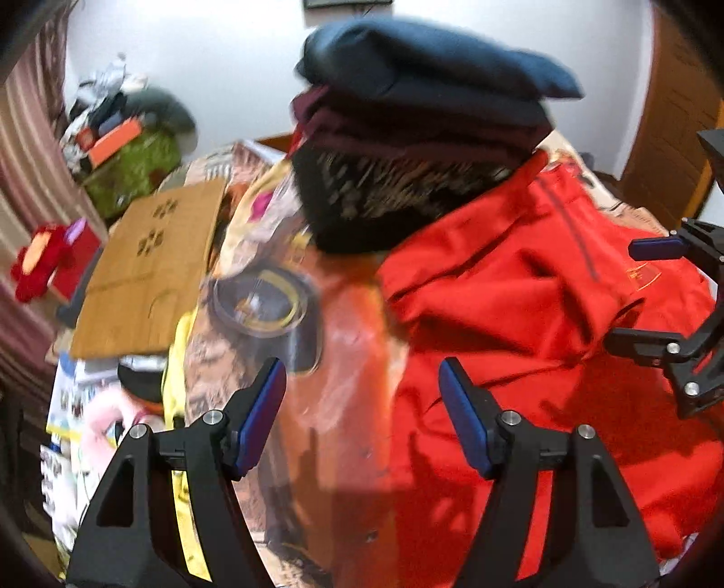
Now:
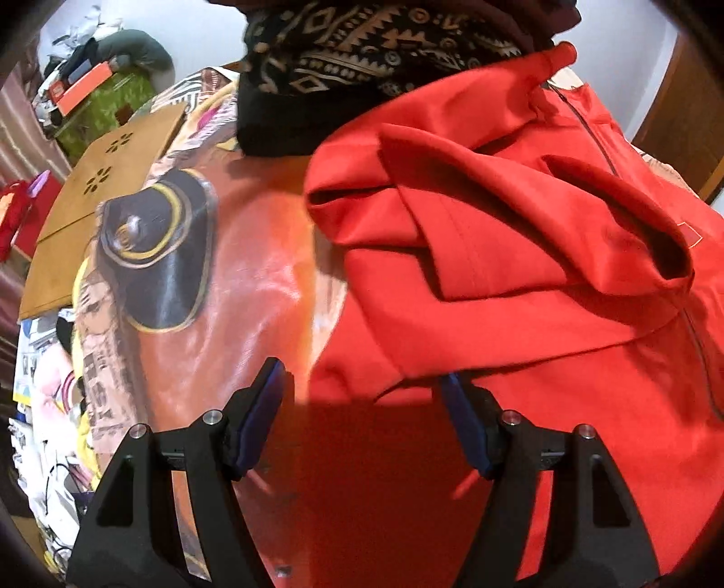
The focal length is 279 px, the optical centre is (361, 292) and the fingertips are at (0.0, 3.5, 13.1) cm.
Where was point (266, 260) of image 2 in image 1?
[356, 331]
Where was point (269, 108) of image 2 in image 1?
[346, 226]
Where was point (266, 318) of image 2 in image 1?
[360, 367]
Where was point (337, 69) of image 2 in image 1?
[392, 202]
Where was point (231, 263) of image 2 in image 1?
[334, 333]
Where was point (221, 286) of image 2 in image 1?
[329, 349]
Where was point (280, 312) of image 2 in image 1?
[368, 364]
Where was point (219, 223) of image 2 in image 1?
[323, 307]
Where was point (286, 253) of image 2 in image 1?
[368, 326]
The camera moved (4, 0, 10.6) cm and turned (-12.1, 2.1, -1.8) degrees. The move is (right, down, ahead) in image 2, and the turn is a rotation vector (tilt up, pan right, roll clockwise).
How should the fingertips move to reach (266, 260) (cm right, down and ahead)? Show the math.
In image 1: (356, 331)
Lens distortion: small
Corrected for the turn = (356, 331) rotated by (12.1, -2.1, 1.8) degrees = (346, 271)
Shift in x = 346 - 266 = 80 px
Pixels from centre = 346 - 361 = -15 px
Depth = (focal length * move right - pixels from centre * move ahead) / shift = (279 * 4 - (-15) * 10.6) / 80 = (1116 - (-159)) / 80 = 1275 / 80 = 15.9 cm
Right of the camera: about -5.7 cm
Down from the camera: about -1.9 cm
From the fingertips = (right, down, depth) - fingertips = (-5.7, -1.9, 15.9) - (0.0, 3.5, 13.1) = (-5.7, -5.4, 2.8) cm
Between the fingers? no
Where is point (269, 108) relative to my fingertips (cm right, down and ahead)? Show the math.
In image 1: (346, 226)
Lens distortion: too large to triangulate
Depth: about 15.5 cm
Right of the camera: about -6.4 cm
Down from the camera: about -12.8 cm
From the fingertips = (right, down, depth) - fingertips = (-6.4, -12.8, 15.5) - (0.0, 3.5, 13.1) = (-6.4, -16.3, 2.4) cm
Between the fingers? no
